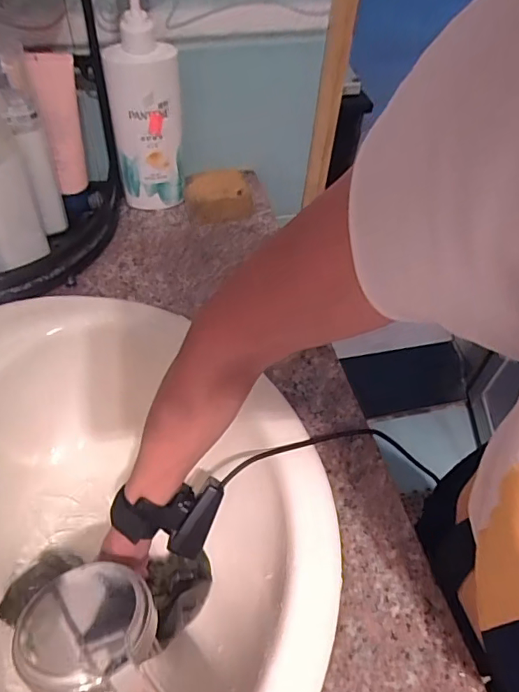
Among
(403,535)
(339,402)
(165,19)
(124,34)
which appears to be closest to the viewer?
(403,535)

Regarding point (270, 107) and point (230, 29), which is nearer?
point (230, 29)

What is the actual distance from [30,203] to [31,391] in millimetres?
206

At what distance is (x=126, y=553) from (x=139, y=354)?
24.2 cm

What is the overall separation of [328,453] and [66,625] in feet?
1.061

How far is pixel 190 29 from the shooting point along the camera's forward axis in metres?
0.672

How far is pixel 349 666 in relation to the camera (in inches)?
14.08

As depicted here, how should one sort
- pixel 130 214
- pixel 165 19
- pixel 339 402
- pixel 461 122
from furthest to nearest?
pixel 130 214
pixel 165 19
pixel 339 402
pixel 461 122

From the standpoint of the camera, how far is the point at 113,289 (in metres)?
0.626

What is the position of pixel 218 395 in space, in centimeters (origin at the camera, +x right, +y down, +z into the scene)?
(-3.0, 3.7, 35.4)

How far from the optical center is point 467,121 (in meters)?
0.186

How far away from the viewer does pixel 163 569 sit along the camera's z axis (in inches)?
18.86

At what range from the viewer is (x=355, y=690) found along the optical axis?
34.7 centimetres

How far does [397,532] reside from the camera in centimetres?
43.5

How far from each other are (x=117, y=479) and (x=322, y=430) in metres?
0.253

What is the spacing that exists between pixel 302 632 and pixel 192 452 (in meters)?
0.161

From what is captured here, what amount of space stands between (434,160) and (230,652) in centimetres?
39.1

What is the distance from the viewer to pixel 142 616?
1.054ft

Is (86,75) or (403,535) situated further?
(86,75)

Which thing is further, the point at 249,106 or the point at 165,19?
the point at 249,106

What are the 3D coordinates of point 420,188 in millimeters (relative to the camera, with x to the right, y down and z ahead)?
(62, -59, 212)

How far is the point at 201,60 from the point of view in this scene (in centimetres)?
66.7

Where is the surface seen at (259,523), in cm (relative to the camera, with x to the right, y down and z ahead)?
(0.0, 16.7, 45.6)
